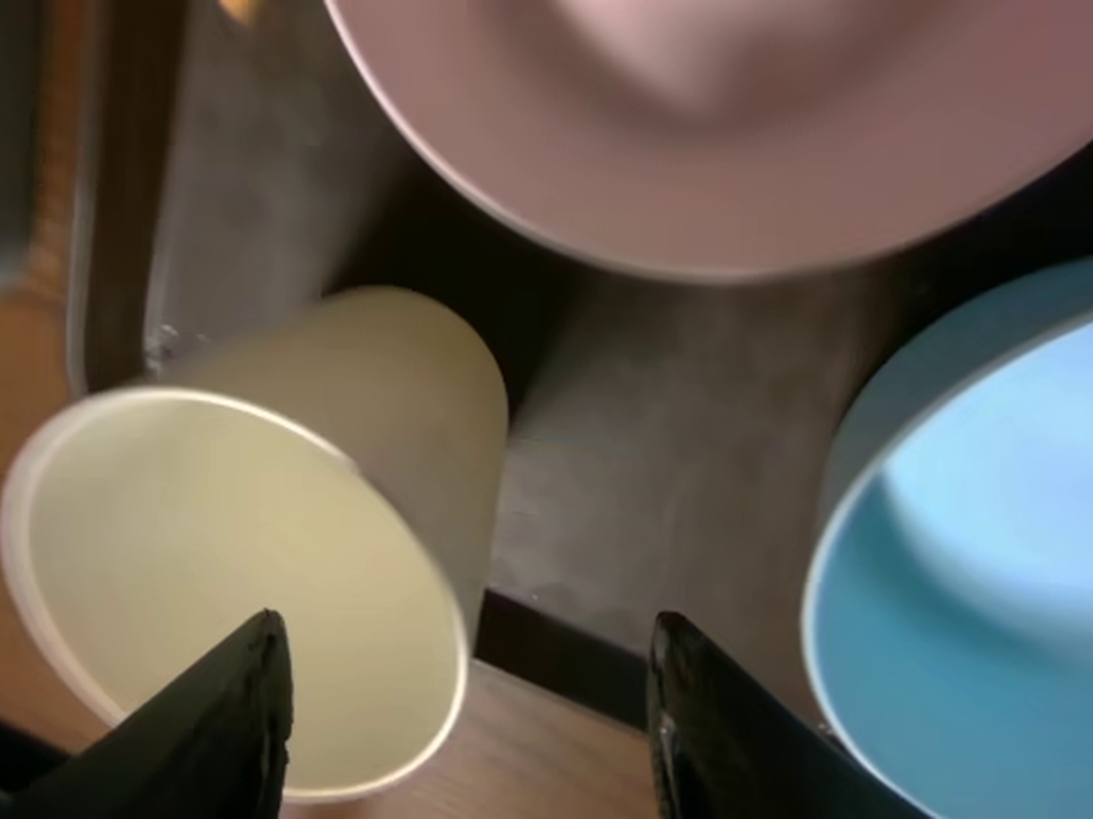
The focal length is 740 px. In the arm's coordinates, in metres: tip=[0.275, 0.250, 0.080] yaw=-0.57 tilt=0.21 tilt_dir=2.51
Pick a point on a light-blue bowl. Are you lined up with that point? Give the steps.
Light-blue bowl: at (1000, 613)
Where the gripper would land: (473, 629)
Offset right in the picture: about 0.107 m
Offset up in the picture: about -0.042 m, after correcting for the viewing angle (in raw pixels, the point is above the landing spot)
Picture right, in the arm's axes = (cos(yaw), sin(yaw)) = (cos(-0.57), sin(-0.57)) = (0.842, -0.540)
Picture up, in the arm's axes = (-sin(yaw), cos(yaw)) = (0.540, 0.842)
Move = offset right * picture right + offset up * picture up = 0.107 * (0.842, -0.540) + (-0.042) * (0.540, 0.842) = (0.067, -0.093) m
Goal = tip + move = (0.275, 0.250) + (0.067, -0.093) = (0.342, 0.157) m
Length of the move = sqrt(0.067^2 + (-0.093)^2) = 0.115 m
Lined up (within 0.02 m)? 0.115 >= 0.02, so no
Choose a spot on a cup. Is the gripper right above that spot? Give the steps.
Cup: at (140, 531)
Where the gripper would land: (473, 629)
Offset right in the picture: about -0.064 m
Offset up in the picture: about -0.004 m
Picture right, in the arm's axes = (cos(yaw), sin(yaw)) = (cos(-0.57), sin(-0.57)) = (0.842, -0.540)
Picture up, in the arm's axes = (-sin(yaw), cos(yaw)) = (0.540, 0.842)
Move = offset right * picture right + offset up * picture up = -0.064 * (0.842, -0.540) + (-0.004) * (0.540, 0.842) = (-0.056, 0.031) m
Goal = tip + move = (0.275, 0.250) + (-0.056, 0.031) = (0.219, 0.281) m
Length of the move = sqrt((-0.056)^2 + 0.031^2) = 0.064 m
Lined up (within 0.02 m)? 0.064 >= 0.02, so no
